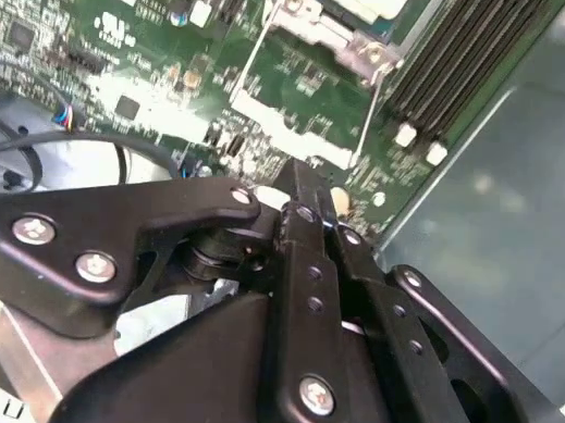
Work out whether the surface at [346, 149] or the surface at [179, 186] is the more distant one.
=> the surface at [346, 149]
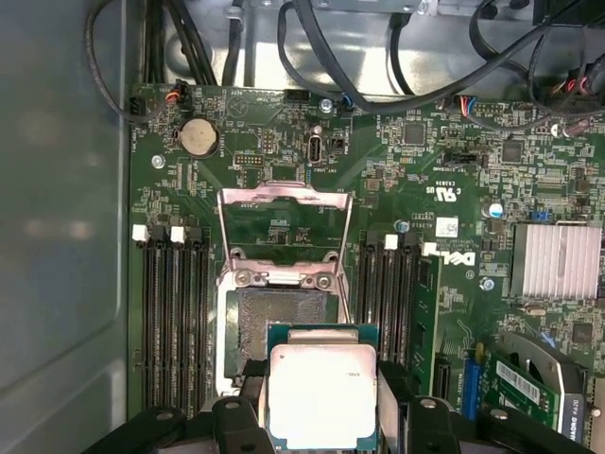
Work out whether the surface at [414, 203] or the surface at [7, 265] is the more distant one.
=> the surface at [414, 203]
